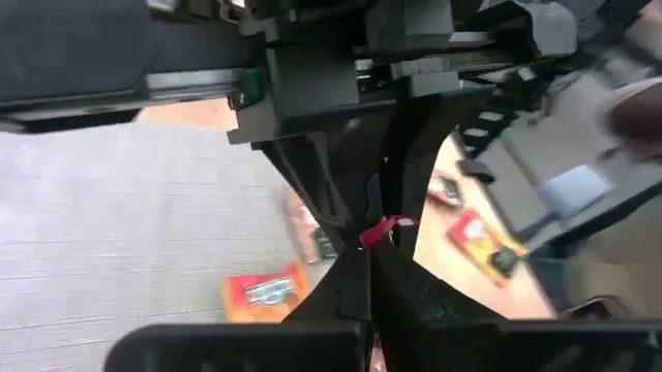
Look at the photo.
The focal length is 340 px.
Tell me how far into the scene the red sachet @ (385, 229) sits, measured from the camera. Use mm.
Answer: Roughly 112 mm
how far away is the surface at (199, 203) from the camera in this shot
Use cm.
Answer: Roughly 27.8 cm
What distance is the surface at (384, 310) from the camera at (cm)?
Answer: Roughly 8.4 cm
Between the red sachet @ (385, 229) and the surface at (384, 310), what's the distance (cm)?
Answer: Roughly 3.3 cm
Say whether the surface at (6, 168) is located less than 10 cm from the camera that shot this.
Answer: No
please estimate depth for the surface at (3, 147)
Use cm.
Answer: Roughly 25.3 cm
